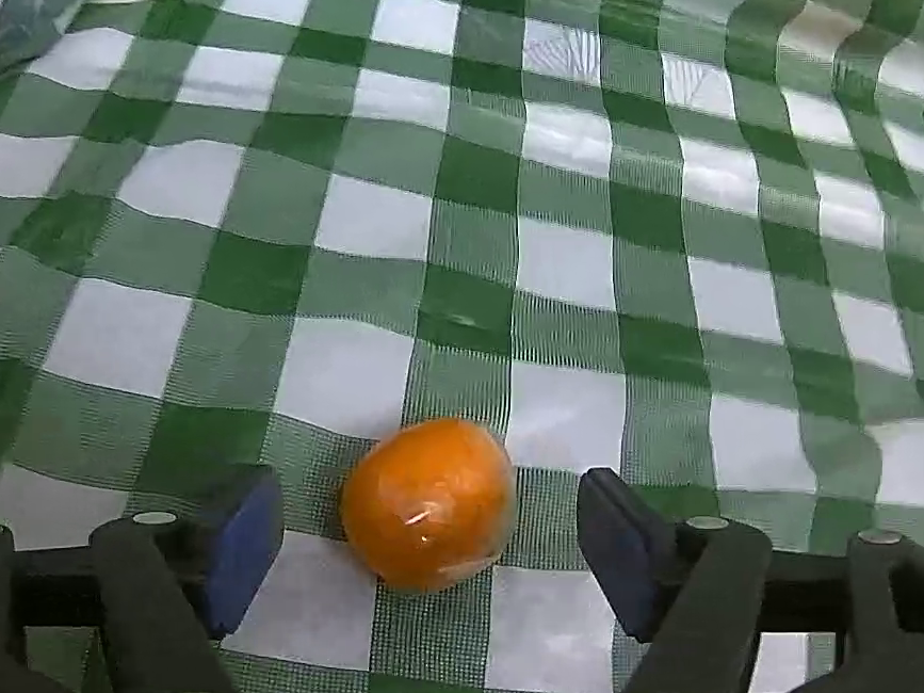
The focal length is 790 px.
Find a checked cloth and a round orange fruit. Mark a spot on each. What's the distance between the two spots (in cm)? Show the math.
Checked cloth: pixel (736, 49), depth ≈ 33.0 cm
Round orange fruit: pixel (430, 501), depth ≈ 15.7 cm
Difference across the image ≈ 20.6 cm
Depth difference = 33.0 - 15.7 = 17.3 cm
Distance = √(difference across the image² + depth difference²) = √(20.6² + 17.3²) = 26.9 cm
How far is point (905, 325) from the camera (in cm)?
25.9
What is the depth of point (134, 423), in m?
0.18
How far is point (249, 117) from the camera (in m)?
0.25
